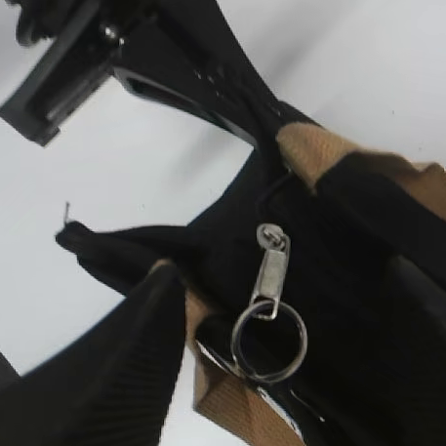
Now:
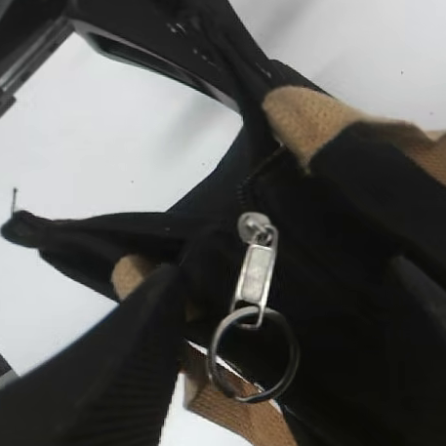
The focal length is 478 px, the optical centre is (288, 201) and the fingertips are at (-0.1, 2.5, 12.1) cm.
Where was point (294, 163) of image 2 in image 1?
[302, 185]
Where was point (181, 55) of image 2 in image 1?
[203, 95]
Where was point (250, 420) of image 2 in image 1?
[251, 424]
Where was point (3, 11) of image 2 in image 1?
[58, 58]
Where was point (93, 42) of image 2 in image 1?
[128, 84]
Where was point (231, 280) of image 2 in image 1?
[250, 279]
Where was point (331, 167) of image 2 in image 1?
[334, 188]
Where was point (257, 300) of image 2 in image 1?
[272, 295]
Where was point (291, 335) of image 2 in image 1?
[300, 323]
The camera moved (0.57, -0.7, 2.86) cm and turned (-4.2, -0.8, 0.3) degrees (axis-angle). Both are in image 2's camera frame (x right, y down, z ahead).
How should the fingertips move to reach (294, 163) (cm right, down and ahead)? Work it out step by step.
In image 1: (302, 185)
Lens distortion: small
Without the rotation = (302, 185) rotated by (4.2, 0.8, -0.3) degrees = (309, 150)
Shift in x = 309 − 294 = 15 px
Pixels from centre = 309 − 288 = 21 px
Depth = (focal length × move right − pixels from centre × move ahead) ÷ shift = (478 × 0.57 − 21 × 2.86) ÷ 15 = (272.46 − 60.06) ÷ 15 = 212.4 ÷ 15 = 14.2 cm
Right of the camera = (x − centre x) × depth ÷ focal length = (294 − 288) × 14.2 ÷ 478 = 0.2 cm
Down from the camera = (y − centre y) × depth ÷ focal length = (163 − 201) × 14.2 ÷ 478 = -1.1 cm
Offset = (right, down, depth) − fingertips = (0.2, -1.1, 14.2) − (-0.1, 2.5, 12.1) = (0.3, -3.6, 2.1) cm
Would the fingertips close on that exact spot? no
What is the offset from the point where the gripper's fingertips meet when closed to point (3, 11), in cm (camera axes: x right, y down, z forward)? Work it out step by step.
In image 1: (58, 58)
Lens distortion: small
Without the rotation = (58, 58) rotated by (4.2, 0.8, -0.3) degrees = (60, 21)
Shift in x = 60 − 3 = 57 px
Pixels from centre = 60 − 288 = -228 px
Depth = (focal length × move right − pixels from centre × move ahead) ÷ shift = (478 × 0.57 − (-228) × 2.86) ÷ 57 = (272.46 − (-652.08)) ÷ 57 = 924.54 ÷ 57 = 16.2 cm
Right of the camera = (x − centre x) × depth ÷ focal length = (3 − 288) × 16.2 ÷ 478 = -9.7 cm
Down from the camera = (y − centre y) × depth ÷ focal length = (11 − 201) × 16.2 ÷ 478 = -6.4 cm
Offset = (right, down, depth) − fingertips = (-9.7, -6.4, 16.2) − (-0.1, 2.5, 12.1) = (-9.6, -8.9, 4.1) cm
Would the fingertips close on that exact spot? no
